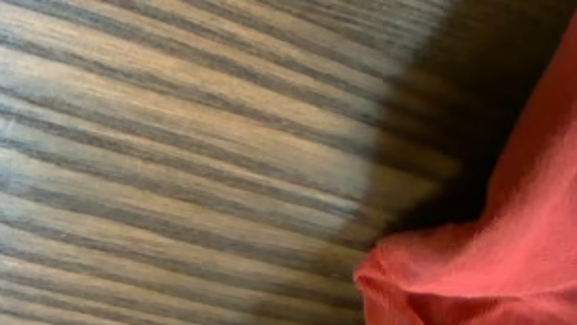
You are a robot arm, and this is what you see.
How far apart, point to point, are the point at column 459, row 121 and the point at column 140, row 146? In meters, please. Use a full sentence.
The Euclidean distance from the point at column 459, row 121 to the point at column 140, row 146 measures 0.068 m.
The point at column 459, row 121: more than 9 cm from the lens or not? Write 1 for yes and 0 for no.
1
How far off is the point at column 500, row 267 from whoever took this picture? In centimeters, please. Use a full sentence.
Relative to the camera, the point at column 500, row 267 sits at a depth of 13.3 cm.
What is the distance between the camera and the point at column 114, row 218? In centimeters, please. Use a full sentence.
Relative to the camera, the point at column 114, row 218 sits at a depth of 13.2 cm.
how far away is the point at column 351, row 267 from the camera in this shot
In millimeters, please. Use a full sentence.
Relative to the camera, the point at column 351, row 267 sits at a depth of 148 mm.
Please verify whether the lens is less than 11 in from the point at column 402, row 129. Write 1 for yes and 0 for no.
1
